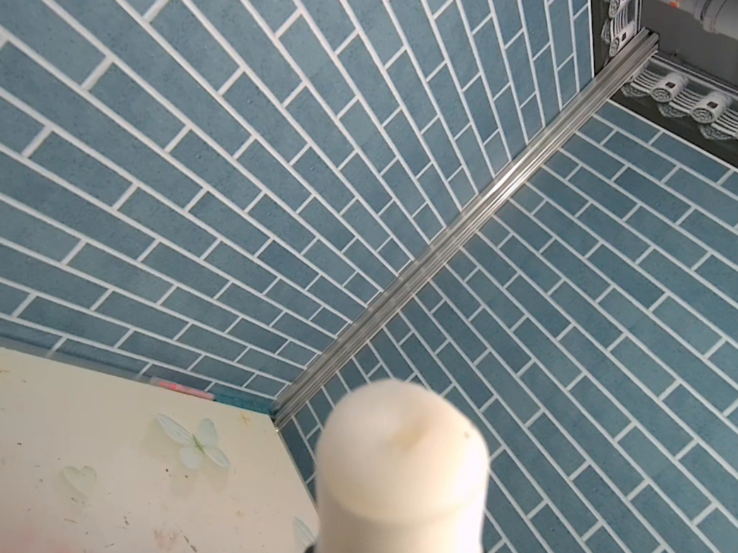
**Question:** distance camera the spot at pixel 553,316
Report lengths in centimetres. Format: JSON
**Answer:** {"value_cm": 76.0}

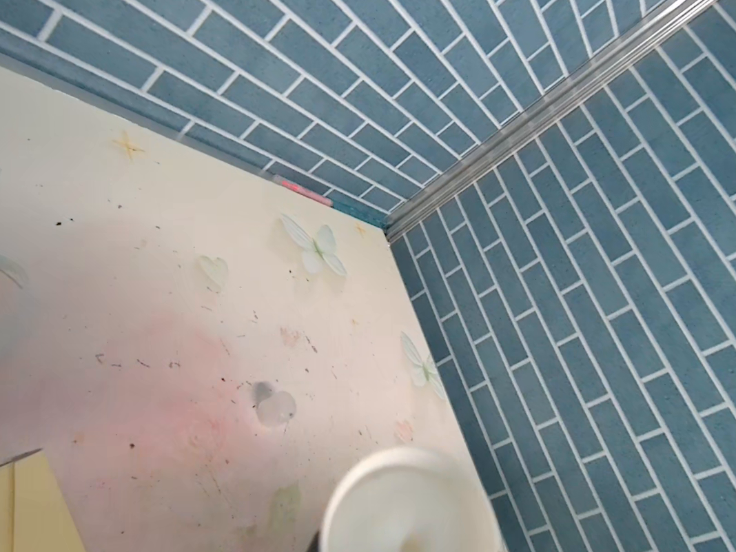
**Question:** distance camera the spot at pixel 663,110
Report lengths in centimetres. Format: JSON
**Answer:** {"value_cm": 64.5}

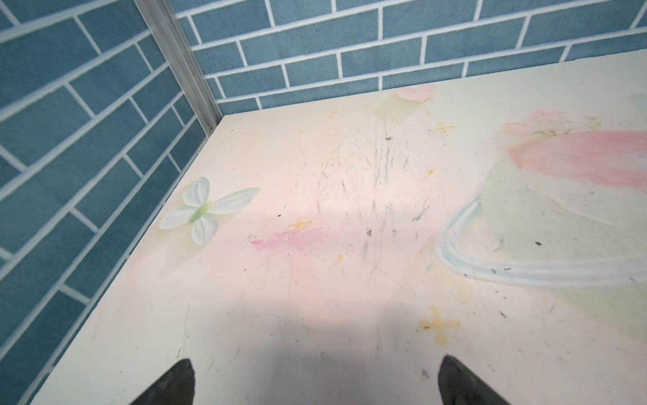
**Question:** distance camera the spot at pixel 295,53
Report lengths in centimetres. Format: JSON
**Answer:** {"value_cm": 41.5}

